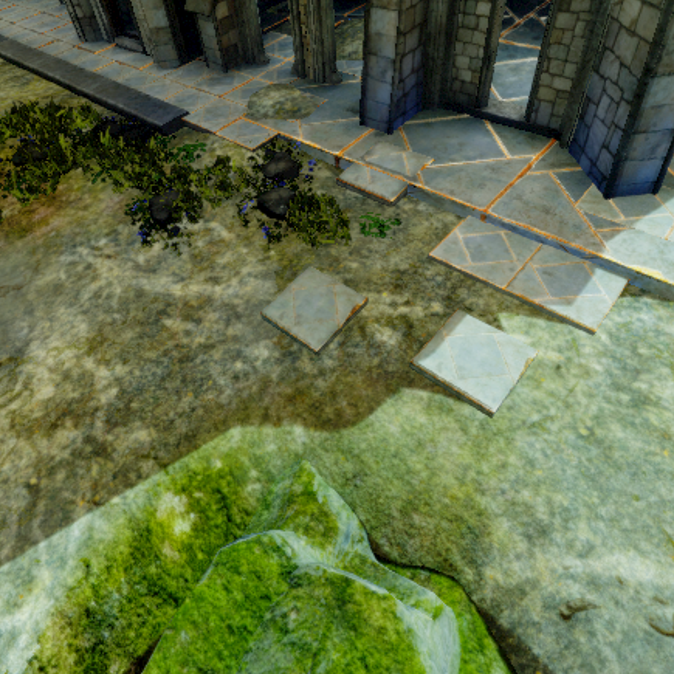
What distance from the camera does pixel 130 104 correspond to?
999 cm

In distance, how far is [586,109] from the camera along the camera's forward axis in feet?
24.2

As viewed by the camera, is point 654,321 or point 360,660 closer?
point 360,660

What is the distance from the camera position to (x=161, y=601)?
4.97 m

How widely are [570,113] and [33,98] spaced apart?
38.7 feet

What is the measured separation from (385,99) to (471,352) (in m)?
4.95

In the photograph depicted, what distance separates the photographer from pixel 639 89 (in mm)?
6171

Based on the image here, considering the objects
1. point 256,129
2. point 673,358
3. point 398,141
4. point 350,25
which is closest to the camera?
point 673,358

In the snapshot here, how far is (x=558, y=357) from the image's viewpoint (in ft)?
19.6

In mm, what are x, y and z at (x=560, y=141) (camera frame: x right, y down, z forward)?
(3536, -3168, 8080)

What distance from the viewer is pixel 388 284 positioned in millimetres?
6786

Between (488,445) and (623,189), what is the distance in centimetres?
439

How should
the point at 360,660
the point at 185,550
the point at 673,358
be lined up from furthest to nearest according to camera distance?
1. the point at 673,358
2. the point at 185,550
3. the point at 360,660

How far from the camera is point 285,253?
24.1ft

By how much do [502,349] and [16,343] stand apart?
21.4ft

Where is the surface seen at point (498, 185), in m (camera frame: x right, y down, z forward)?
(2.41, -2.34, 7.62)

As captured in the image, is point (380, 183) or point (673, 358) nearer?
point (673, 358)

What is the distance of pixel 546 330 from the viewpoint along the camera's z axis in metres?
6.22

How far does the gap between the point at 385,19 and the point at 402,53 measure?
1.95 feet

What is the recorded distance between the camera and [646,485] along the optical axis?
5.15 m

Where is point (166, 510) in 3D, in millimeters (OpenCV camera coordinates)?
(-1827, 1810, 5314)

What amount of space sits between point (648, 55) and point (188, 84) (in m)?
8.85

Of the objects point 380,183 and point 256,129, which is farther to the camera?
point 256,129
